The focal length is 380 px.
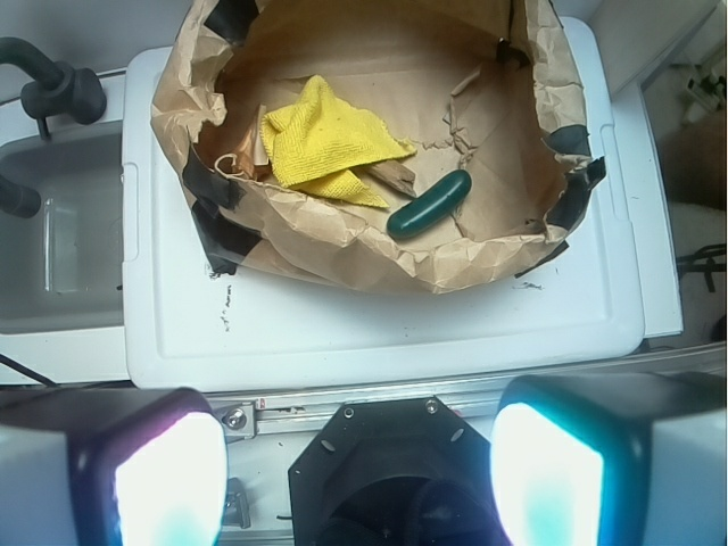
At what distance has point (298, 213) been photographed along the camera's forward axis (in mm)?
193

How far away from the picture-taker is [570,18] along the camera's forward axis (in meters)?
0.307

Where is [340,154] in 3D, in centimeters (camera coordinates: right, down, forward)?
(-0.4, -9.2, 27.6)

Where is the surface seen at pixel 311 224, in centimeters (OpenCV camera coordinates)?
(-1.8, -2.8, 19.2)

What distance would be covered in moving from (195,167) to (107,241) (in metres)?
0.222

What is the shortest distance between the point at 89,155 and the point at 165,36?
13.6 centimetres

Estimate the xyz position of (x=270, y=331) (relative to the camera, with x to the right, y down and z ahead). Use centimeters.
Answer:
(-5.9, 4.2, 29.5)

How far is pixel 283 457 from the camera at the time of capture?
0.291 meters

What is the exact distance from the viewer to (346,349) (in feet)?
0.958

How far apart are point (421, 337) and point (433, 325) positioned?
1.3 centimetres

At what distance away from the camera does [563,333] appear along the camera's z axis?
29.0cm

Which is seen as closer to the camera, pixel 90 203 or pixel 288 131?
pixel 288 131

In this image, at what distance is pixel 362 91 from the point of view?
310 millimetres

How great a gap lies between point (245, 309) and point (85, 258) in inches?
7.73

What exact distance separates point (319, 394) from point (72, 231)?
299mm

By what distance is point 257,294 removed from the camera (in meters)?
0.298

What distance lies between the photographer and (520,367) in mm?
289

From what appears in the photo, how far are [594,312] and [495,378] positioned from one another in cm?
9.7

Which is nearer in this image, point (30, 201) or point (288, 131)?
point (288, 131)

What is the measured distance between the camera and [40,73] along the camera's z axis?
278mm
